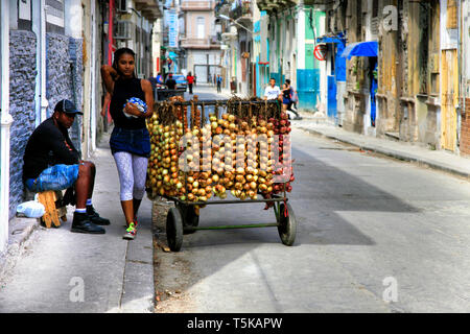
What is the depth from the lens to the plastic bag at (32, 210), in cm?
818.8
